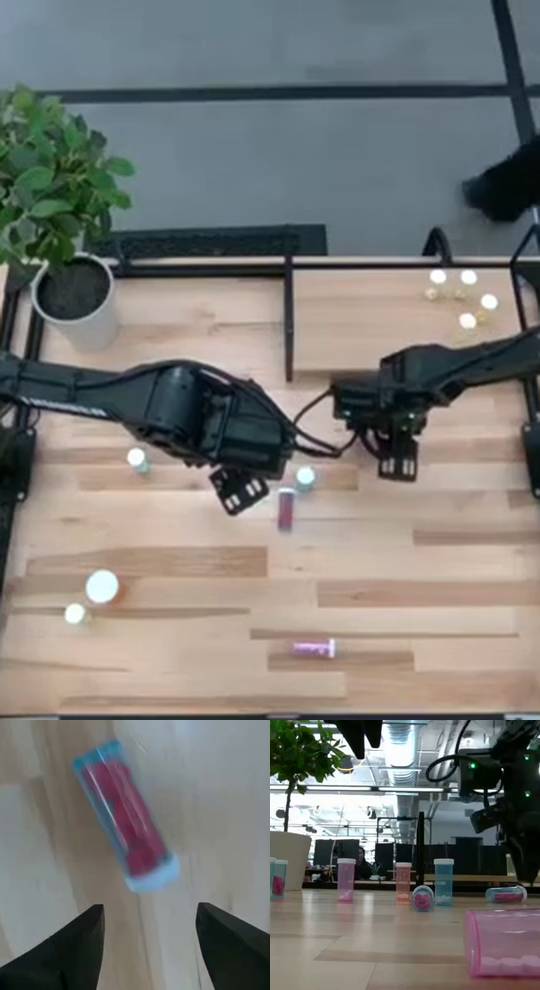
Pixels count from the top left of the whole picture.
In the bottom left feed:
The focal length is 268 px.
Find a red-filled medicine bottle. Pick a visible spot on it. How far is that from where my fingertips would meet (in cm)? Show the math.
Where the fingertips would meet: at (151, 915), depth ≈ 10.9 cm
Red-filled medicine bottle: at (124, 814), depth ≈ 12.4 cm
Forward = object depth - fingertip depth = 12.4 - 10.9 = 1.5 cm
Right of the fingertips ≈ -1.1 cm
Down from the fingertips ≈ -4.4 cm
Straight-line distance = √(forward² + right² + down²) = √(1.5² + (-1.1)² + (-4.4)²) = 4.8 cm
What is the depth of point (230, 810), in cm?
13.3
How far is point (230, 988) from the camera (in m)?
0.078
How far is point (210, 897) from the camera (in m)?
0.152
